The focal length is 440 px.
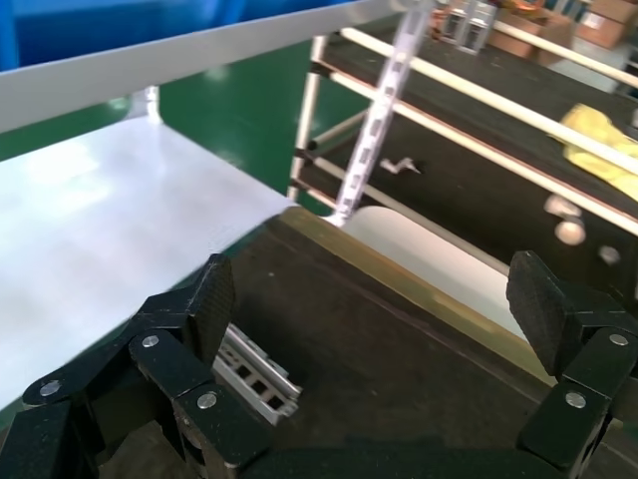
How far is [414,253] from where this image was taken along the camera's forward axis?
64.2 centimetres

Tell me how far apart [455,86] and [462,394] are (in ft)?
2.63

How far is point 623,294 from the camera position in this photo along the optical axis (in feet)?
4.42

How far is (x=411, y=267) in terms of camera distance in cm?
61.8

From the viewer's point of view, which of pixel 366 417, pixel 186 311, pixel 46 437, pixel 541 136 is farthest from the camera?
pixel 541 136

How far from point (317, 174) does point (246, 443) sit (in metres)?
1.39

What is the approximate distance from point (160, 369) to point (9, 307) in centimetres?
53.4

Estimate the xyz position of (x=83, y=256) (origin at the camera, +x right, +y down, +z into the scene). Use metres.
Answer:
(-0.312, 0.023, 0.592)

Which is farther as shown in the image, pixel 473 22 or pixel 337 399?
pixel 473 22

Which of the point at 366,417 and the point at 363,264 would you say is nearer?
the point at 366,417

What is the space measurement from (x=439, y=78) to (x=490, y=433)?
86.0cm

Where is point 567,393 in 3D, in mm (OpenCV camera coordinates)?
(49, 30, 81)

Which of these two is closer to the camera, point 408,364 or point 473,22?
point 408,364

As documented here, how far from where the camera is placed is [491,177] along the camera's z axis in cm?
166.5

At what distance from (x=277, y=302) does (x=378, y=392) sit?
13.6cm

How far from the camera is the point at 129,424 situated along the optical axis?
0.10 metres

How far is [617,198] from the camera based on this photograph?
937 mm

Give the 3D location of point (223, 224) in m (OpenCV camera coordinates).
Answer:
(-0.152, -0.025, 0.708)

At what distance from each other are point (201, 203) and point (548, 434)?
697 millimetres

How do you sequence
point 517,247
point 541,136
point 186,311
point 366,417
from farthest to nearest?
point 517,247, point 541,136, point 366,417, point 186,311

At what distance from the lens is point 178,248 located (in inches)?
25.56

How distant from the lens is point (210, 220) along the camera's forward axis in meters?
0.70

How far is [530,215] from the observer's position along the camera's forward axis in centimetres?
155.9
